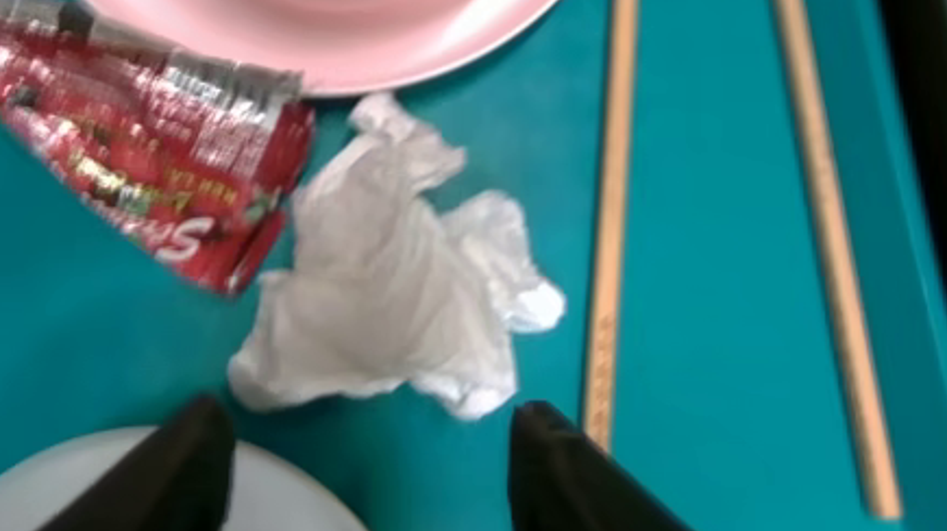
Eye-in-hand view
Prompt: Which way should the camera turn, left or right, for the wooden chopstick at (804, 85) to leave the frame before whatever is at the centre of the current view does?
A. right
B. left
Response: B. left

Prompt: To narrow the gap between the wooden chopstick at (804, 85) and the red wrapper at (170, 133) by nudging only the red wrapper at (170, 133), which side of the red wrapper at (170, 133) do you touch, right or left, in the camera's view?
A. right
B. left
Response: B. left

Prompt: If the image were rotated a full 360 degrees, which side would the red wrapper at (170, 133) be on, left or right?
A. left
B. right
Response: A. left

